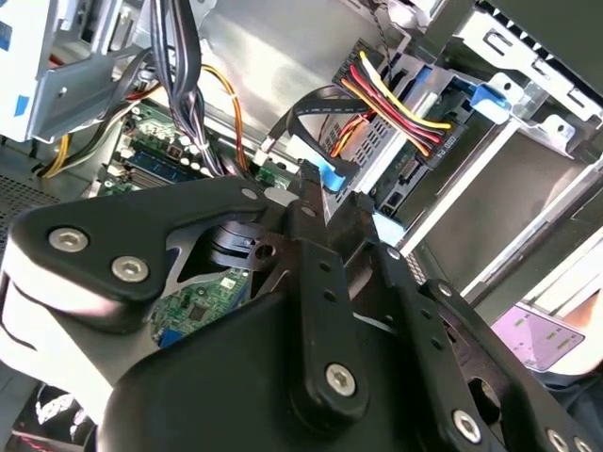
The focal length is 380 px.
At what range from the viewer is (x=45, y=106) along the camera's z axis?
0.165 meters

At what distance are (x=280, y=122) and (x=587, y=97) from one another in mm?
173

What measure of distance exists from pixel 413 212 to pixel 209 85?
0.199 metres

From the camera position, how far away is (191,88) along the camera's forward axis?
0.203 m

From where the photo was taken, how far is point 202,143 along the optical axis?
242 mm

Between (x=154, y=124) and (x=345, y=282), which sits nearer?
(x=345, y=282)

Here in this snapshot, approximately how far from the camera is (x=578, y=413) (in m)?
0.596

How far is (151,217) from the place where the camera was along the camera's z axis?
83 mm

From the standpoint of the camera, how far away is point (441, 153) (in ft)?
0.556

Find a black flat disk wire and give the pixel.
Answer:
(299, 126)

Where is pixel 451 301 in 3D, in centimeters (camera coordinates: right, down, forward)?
(4.6, 2.3, 11.2)

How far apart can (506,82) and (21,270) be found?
180mm

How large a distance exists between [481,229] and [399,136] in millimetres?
107

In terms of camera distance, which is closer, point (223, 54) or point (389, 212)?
point (389, 212)

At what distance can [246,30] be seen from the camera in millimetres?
285

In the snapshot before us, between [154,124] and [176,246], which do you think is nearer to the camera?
[176,246]

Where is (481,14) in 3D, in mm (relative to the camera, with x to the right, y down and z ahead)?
(68, -78, 137)

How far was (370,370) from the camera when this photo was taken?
77 millimetres
